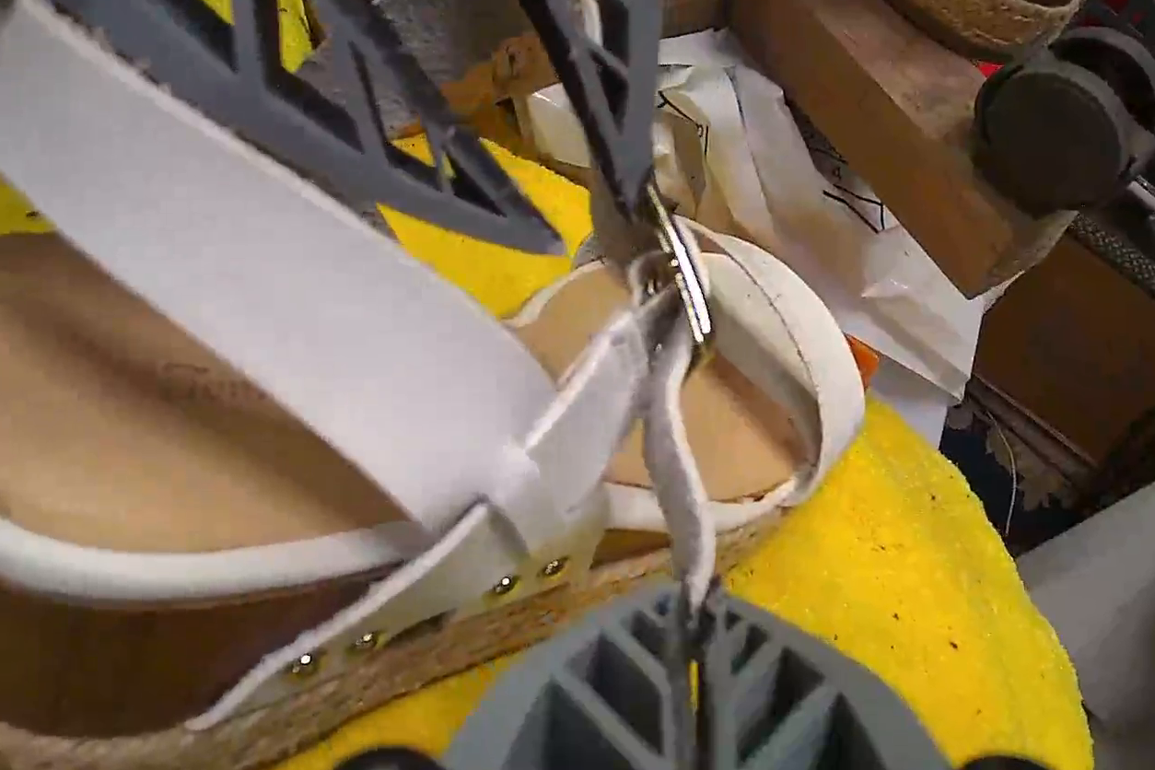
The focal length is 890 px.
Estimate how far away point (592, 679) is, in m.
0.096
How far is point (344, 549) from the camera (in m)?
0.095
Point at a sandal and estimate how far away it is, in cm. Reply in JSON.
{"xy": [223, 481], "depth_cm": 9.2}
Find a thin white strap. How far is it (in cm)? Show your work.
Pixel: (370, 348)
Edges: (191, 333), (311, 184)
Apparent span = sqrt((311 - 191)**2 + (333 - 184)**2) = 191 px
Actual span ~ 1.9 cm
Distance = focal length * actual span / apparent span = 890 * 1.9 / 191 = 8.9 cm
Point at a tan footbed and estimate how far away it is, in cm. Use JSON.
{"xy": [34, 379], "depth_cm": 8.6}
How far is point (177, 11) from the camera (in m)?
0.082
